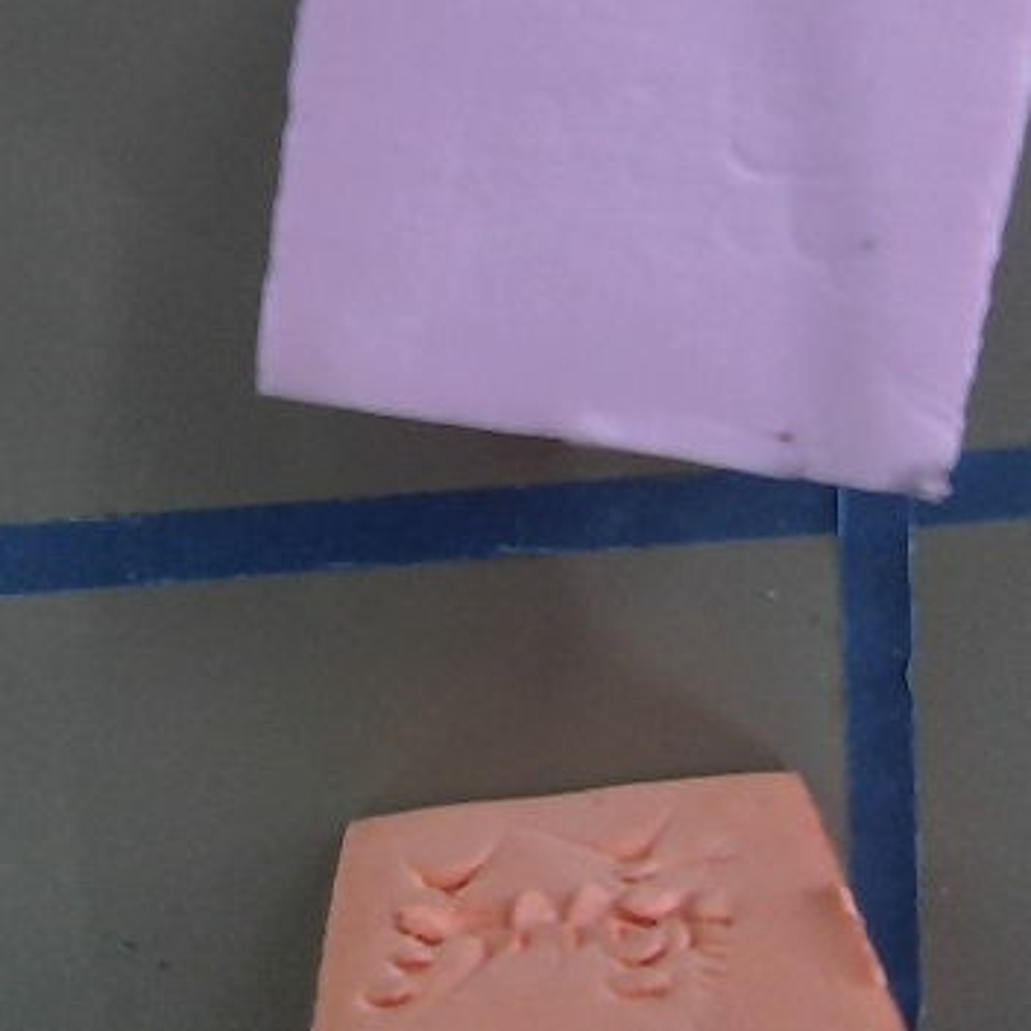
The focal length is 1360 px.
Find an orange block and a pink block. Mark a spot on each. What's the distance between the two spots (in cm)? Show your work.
Orange block: pixel (598, 941), depth ~ 14.6 cm
Pink block: pixel (669, 77), depth ~ 11.3 cm
Gap across the image ~ 8.6 cm
Depth gap = 14.6 - 11.3 = 3.3 cm
Distance = sqrt(gap across the image**2 + depth gap**2) = sqrt(8.6**2 + 3.3**2) = 9.2 cm
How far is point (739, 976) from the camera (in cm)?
13.9
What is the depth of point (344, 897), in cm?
15.9
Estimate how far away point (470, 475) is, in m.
0.18
